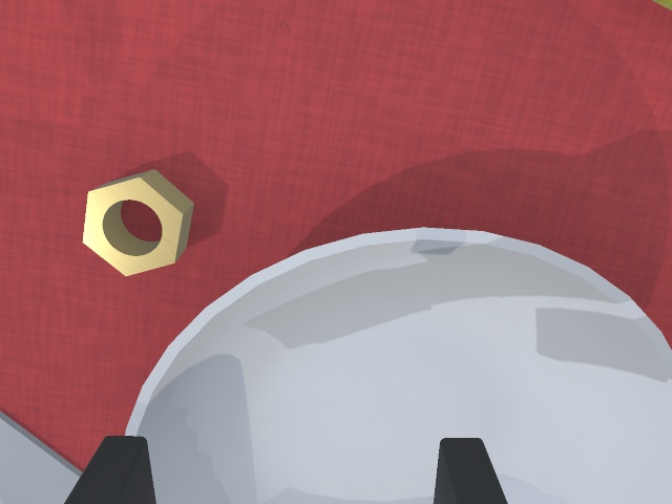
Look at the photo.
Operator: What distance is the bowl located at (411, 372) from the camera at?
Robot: 168 mm
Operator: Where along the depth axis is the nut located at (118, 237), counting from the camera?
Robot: 146 mm
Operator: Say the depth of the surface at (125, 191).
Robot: 136 mm
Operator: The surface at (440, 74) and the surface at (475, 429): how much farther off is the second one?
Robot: 35 mm
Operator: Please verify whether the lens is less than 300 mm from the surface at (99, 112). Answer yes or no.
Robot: yes
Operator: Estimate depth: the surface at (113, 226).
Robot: 146 mm
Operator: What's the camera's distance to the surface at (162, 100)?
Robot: 142 mm
